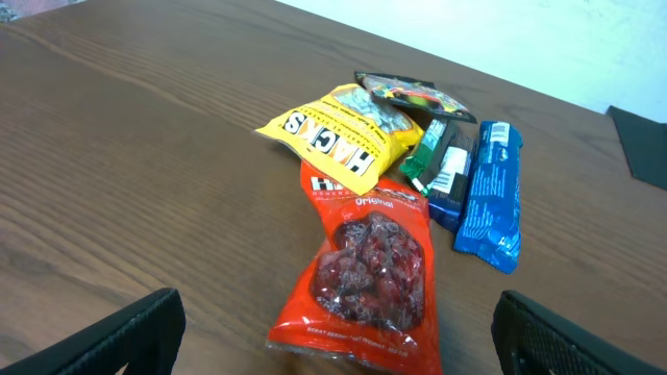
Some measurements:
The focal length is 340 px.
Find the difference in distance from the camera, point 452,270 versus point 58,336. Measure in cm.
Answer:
8.2 cm.
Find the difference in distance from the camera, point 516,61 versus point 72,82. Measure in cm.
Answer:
20.1 cm.
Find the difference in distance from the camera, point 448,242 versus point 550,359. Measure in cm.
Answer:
22.3 cm.
